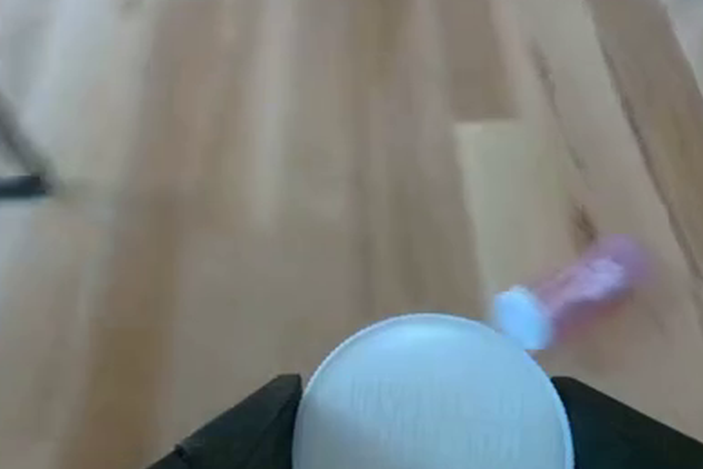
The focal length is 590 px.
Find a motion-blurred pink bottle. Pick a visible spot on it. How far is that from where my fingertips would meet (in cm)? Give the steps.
Where the fingertips would meet: pixel (437, 406), depth ≈ 11.0 cm
Motion-blurred pink bottle: pixel (537, 310), depth ≈ 22.9 cm
Forward = object depth - fingertip depth = 22.9 - 11.0 = 11.9 cm
Right of the fingertips ≈ 5.0 cm
Down from the fingertips ≈ -1.6 cm
Straight-line distance = √(forward² + right² + down²) = √(11.9² + 5.0² + (-1.6)²) = 13.0 cm
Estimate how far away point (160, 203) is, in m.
0.282
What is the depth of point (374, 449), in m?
0.095
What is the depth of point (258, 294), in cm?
25.8
